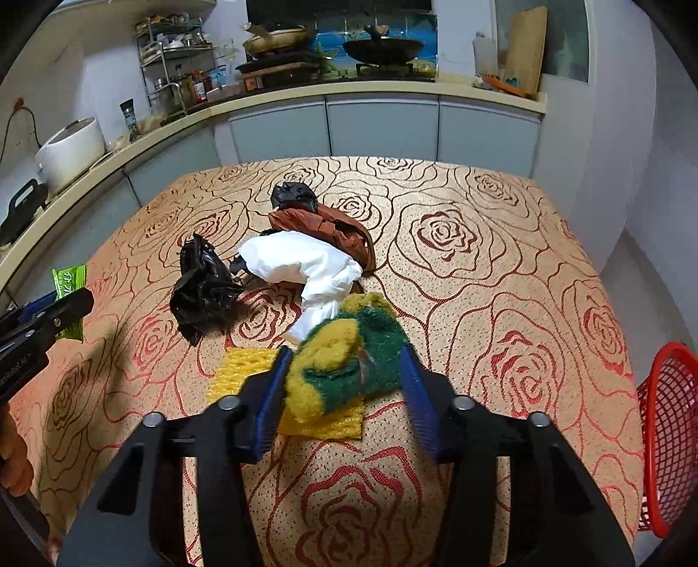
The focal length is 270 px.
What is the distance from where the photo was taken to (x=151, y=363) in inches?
5.96

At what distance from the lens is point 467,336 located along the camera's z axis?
152mm

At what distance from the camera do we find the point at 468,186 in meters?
0.293

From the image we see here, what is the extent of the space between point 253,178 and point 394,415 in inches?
14.51

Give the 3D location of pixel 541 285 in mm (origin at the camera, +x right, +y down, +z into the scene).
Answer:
(154, -1, 172)

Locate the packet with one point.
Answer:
(70, 284)

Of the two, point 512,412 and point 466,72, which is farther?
point 466,72

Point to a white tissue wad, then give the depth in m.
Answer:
[306, 262], 0.147 m

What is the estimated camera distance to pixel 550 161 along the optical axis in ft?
2.043

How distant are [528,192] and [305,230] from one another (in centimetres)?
30.2

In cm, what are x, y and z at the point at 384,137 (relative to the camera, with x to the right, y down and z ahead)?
(12.4, -49.1, 77.9)

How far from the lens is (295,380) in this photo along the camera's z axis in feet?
0.341

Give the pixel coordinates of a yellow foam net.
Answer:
(244, 371)

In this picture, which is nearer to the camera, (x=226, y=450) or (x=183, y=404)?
(x=226, y=450)

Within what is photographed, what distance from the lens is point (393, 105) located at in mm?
696

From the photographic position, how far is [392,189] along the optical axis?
291mm

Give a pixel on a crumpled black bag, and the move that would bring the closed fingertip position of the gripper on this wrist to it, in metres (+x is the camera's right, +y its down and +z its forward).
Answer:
(203, 288), offset (-0.089, -0.035, 0.020)

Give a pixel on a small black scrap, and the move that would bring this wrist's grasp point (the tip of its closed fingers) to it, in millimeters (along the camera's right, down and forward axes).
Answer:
(292, 194), offset (-40, -102, 53)

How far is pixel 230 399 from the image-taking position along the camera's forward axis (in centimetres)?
7.6

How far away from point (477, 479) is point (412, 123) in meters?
0.907

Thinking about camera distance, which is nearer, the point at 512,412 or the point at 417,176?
the point at 512,412

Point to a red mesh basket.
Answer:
(668, 432)

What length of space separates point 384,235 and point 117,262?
1.086 feet
